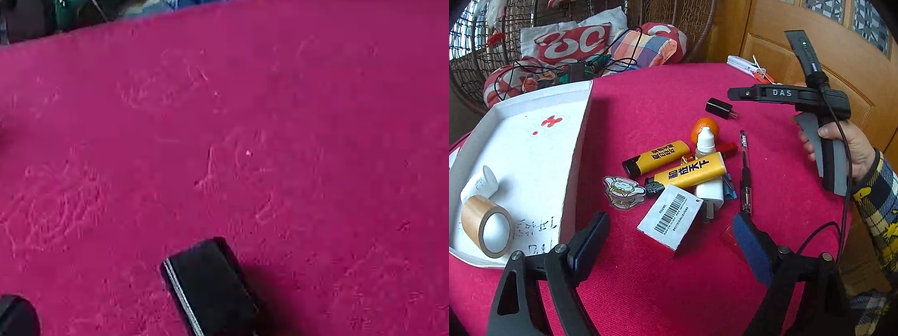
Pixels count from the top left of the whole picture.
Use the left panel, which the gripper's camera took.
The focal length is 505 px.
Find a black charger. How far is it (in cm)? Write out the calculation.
Pixel: (217, 302)
Endpoints: (183, 325), (254, 293)
Apparent span = √((254 − 183)² + (325 − 293)²) = 78 px
Real span ≈ 2.8 cm
Distance = focal length × real span ÷ apparent span = 505 × 2.8 ÷ 78 = 18.1 cm
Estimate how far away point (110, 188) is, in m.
0.254
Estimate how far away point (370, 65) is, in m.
0.297
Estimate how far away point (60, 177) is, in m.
0.267
